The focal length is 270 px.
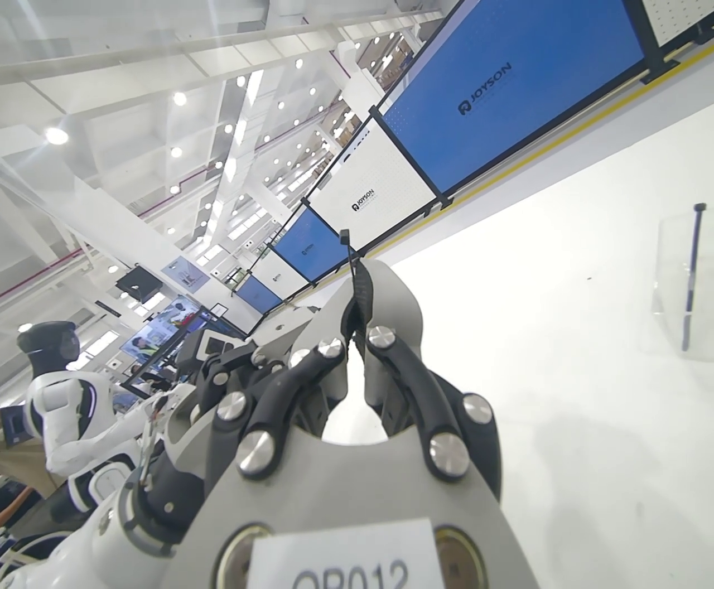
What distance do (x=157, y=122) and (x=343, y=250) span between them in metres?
4.950

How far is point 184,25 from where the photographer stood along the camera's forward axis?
432.0 centimetres

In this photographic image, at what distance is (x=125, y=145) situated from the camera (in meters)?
4.777

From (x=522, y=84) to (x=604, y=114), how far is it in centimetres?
52.5

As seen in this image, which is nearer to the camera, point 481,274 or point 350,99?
point 481,274

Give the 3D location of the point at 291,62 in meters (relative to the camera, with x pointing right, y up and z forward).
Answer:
(-1.534, 4.890, 5.570)

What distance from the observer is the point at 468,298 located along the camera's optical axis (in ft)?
1.128

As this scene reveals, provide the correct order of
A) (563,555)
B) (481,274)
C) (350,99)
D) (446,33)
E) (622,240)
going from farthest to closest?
(350,99) → (446,33) → (481,274) → (622,240) → (563,555)

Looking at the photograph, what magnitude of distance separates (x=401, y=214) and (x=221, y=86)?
17.544 ft

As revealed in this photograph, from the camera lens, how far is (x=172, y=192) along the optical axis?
6.064 m

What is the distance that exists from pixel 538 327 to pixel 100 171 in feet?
23.598

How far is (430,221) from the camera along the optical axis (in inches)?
92.79

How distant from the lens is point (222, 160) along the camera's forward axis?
252.06 inches

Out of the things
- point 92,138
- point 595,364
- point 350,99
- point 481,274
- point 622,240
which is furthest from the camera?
point 350,99

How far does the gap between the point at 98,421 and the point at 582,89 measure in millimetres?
3363

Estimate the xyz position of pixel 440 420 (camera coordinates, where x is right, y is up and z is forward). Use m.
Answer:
(0.022, -0.037, 0.067)

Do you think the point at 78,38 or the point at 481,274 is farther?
the point at 78,38

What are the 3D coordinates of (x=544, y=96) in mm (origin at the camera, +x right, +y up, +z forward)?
(1225, 1230, 1672)

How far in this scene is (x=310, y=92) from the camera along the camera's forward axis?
21.527ft

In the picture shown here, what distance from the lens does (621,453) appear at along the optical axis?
0.149 meters

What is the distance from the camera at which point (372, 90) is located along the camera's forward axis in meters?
6.155

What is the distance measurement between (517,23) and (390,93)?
860 millimetres

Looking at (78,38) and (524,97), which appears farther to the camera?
(78,38)
